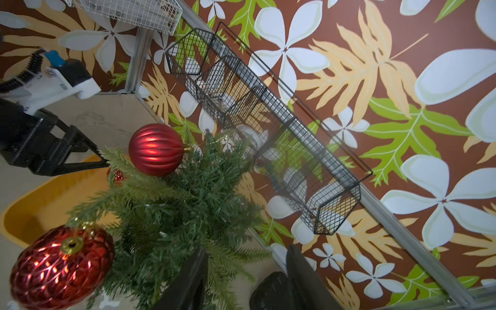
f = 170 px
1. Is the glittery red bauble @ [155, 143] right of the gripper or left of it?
Left
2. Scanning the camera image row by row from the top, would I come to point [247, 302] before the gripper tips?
No
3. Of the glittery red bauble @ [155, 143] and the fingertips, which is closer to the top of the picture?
The glittery red bauble @ [155, 143]
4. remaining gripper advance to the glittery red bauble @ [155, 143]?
10.3 centimetres
